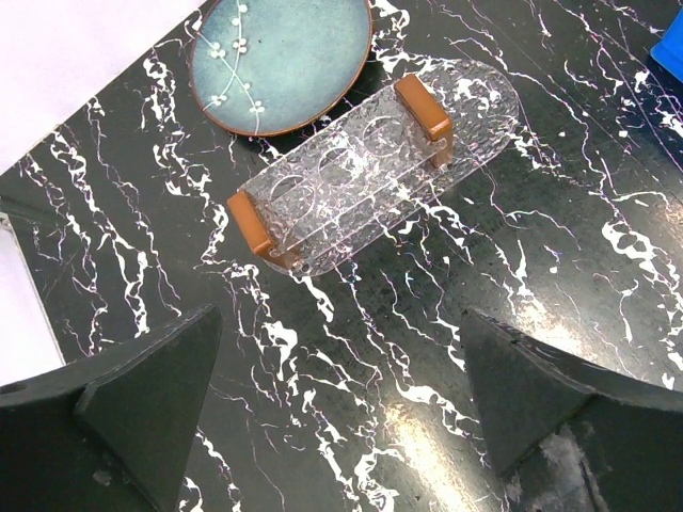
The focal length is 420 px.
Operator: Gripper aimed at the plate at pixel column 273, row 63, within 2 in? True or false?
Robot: False
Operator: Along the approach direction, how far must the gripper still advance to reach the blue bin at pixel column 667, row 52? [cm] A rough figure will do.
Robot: 28 cm
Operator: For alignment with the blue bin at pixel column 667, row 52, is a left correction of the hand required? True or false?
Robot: False
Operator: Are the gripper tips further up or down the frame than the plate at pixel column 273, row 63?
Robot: Down
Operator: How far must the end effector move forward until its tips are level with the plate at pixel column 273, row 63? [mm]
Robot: 387 mm
